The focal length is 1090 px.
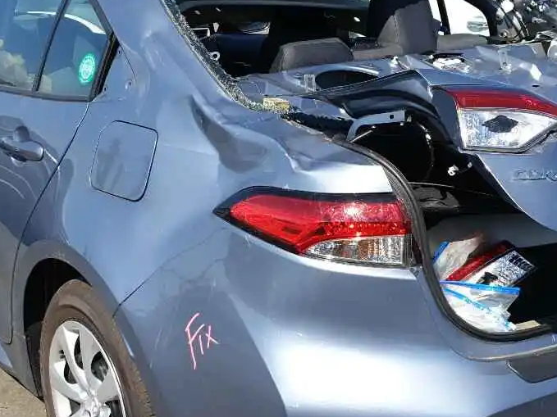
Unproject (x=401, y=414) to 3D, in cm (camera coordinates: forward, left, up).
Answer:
(240, -27, -46)

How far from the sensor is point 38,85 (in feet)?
11.3

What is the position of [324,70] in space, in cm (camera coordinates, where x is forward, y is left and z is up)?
(347, -15, 44)

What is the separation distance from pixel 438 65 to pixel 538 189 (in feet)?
4.69

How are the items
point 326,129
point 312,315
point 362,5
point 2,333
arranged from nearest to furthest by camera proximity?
point 312,315 → point 326,129 → point 2,333 → point 362,5

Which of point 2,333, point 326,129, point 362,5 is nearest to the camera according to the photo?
point 326,129

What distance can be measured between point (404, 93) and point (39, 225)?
1.16 metres

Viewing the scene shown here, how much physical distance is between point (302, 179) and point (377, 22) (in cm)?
171

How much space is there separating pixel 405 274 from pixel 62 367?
49.6 inches

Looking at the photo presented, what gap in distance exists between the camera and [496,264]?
2.74 m

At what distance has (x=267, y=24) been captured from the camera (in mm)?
4483

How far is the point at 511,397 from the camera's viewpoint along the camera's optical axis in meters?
2.46

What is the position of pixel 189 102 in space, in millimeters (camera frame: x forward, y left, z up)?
(2827, 231, 274)

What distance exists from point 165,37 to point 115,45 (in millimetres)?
198

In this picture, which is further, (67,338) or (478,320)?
(67,338)

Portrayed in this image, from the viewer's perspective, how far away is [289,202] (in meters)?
2.48

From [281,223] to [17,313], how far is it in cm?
130

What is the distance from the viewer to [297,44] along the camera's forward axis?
142 inches

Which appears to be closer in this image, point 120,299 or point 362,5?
point 120,299

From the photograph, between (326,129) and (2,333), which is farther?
(2,333)

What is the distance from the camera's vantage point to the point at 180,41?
2990 millimetres

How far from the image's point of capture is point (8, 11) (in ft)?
12.5

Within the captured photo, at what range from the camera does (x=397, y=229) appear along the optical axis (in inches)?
96.8
